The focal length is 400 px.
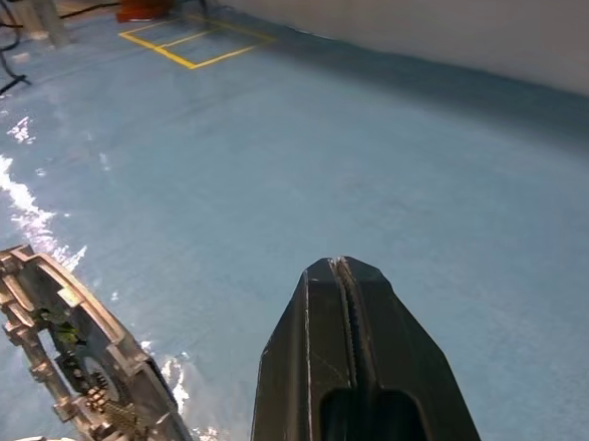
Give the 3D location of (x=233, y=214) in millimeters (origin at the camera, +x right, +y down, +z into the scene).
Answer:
(-48, -4, 315)

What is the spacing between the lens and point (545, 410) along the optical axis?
191mm

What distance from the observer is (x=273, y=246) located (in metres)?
0.284

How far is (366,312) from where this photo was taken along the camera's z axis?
7.1cm

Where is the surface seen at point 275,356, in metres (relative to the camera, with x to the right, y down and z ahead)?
(-0.003, 0.024, 0.068)

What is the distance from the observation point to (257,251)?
0.281 metres

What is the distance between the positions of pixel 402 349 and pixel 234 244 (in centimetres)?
23.2

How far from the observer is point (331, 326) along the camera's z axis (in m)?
0.069

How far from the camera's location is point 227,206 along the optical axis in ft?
1.057

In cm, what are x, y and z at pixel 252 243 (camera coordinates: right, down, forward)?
(-3.1, 1.6, 28.8)

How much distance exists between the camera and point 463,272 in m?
0.260

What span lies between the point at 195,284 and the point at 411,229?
6.30 inches

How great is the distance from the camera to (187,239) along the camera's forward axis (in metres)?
0.295

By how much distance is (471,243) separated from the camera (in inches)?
11.00
